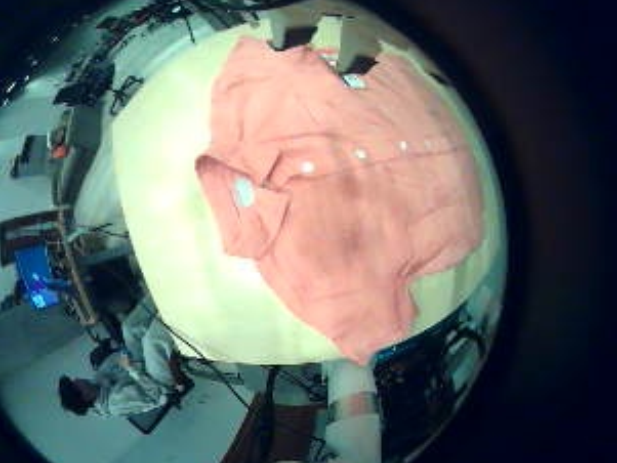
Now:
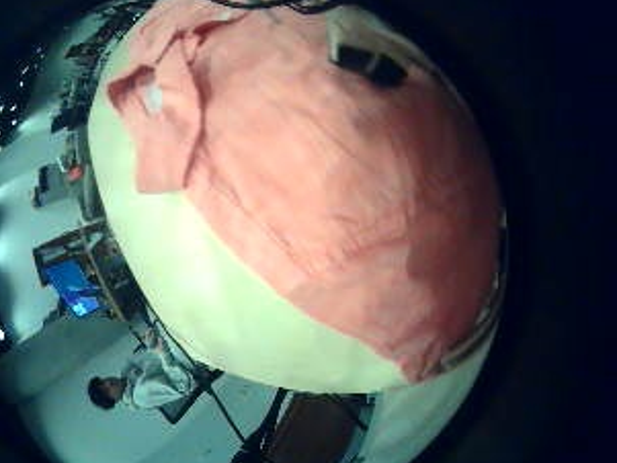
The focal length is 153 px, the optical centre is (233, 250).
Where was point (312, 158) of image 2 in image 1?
[314, 270]
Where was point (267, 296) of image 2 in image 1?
[282, 314]
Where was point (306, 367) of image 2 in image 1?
[293, 351]
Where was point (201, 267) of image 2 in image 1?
[247, 298]
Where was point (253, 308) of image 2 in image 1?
[273, 320]
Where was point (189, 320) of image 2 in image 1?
[214, 329]
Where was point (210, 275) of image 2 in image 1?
[252, 303]
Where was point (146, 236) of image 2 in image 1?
[198, 270]
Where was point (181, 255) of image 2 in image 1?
[233, 289]
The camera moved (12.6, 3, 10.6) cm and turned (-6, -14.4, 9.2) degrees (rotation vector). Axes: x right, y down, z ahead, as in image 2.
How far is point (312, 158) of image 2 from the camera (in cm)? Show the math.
Same point in image 1: (314, 270)
Lens distortion: too large to triangulate
Depth ≈ 6.1 cm
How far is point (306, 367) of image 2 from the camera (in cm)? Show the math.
Same point in image 1: (293, 351)
Lens distortion: too large to triangulate
Depth ≈ 11.0 cm
